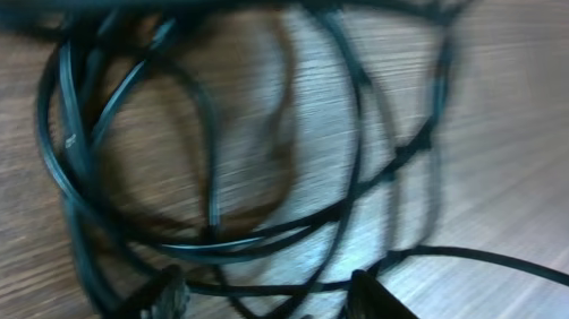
Query: is point (534, 182) further away than 0.6m from cam
Result: no
Query: What's the z-distance of point (433, 247) from the camera? Round it. Answer in a sentence.
Result: From where the picture was taken, point (433, 247) is about 0.22m away.
Query: Estimate the true distance between point (433, 247) and point (99, 83). Round it. Tell me briefly.
Result: Straight-line distance, point (433, 247) to point (99, 83): 0.19m.
